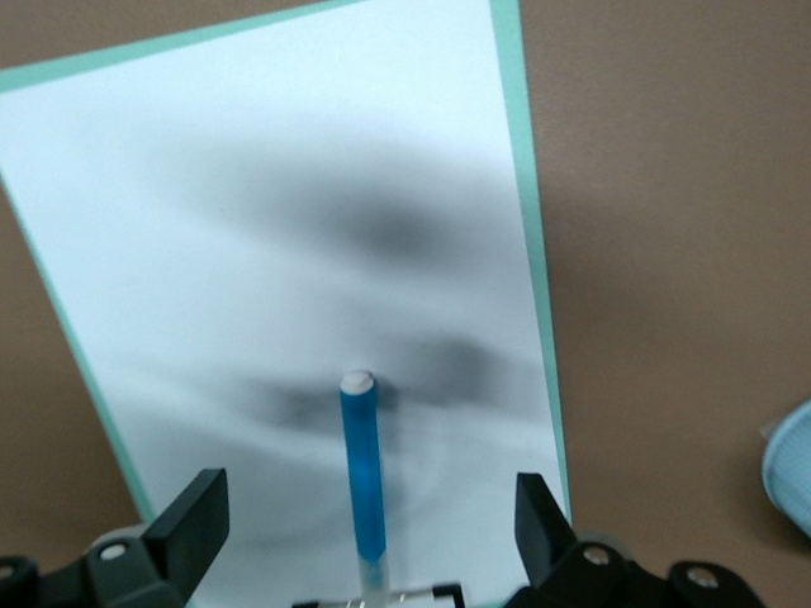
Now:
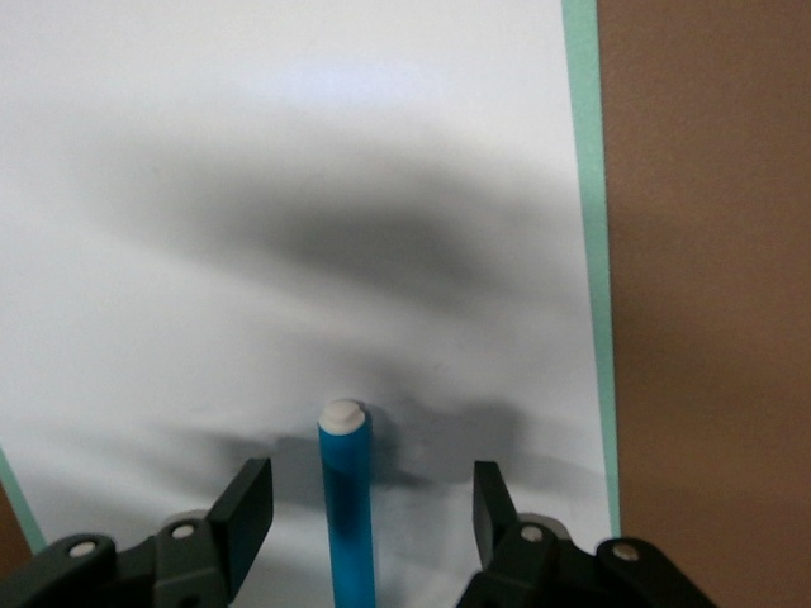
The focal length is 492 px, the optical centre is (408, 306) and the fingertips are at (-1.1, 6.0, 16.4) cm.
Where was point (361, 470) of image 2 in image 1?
[370, 411]
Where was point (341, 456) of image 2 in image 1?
[356, 408]
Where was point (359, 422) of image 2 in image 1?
[369, 386]
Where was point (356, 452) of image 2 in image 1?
[367, 404]
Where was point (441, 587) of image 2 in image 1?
[431, 486]
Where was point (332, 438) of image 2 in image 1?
[349, 397]
